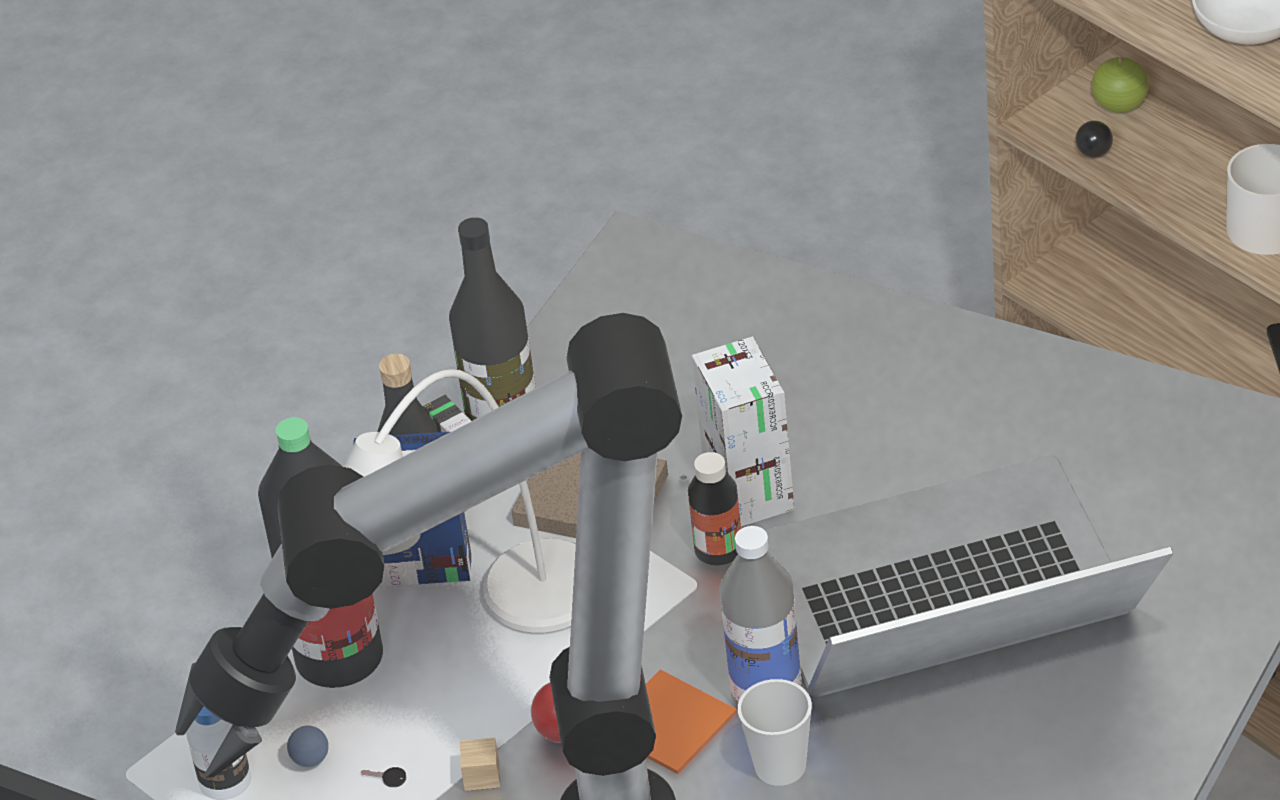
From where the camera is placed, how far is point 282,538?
3.42m

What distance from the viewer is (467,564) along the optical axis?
3.93 metres

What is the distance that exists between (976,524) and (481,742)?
0.56 meters

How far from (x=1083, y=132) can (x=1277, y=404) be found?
54.7 centimetres

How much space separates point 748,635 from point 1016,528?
0.36m

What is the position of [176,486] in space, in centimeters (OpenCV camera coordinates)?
(-62.2, 11.6, 531.2)

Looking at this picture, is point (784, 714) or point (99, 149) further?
point (99, 149)

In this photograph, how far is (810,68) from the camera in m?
5.83

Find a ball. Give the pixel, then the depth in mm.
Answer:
[307,746], 3763 mm

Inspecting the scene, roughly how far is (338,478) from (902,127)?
242.3 centimetres

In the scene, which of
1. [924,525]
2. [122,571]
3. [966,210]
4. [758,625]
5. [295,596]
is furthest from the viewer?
[966,210]

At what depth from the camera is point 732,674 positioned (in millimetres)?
3764

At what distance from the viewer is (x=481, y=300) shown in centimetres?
391.8

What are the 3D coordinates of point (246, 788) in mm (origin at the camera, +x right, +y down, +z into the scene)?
(-376, 371, 3777)

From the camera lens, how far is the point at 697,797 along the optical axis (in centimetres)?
372.2

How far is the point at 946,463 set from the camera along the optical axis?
401.3 cm

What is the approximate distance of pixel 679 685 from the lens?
12.528ft

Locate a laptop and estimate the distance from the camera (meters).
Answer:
(947, 567), 3.890 meters

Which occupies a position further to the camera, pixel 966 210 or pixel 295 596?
pixel 966 210
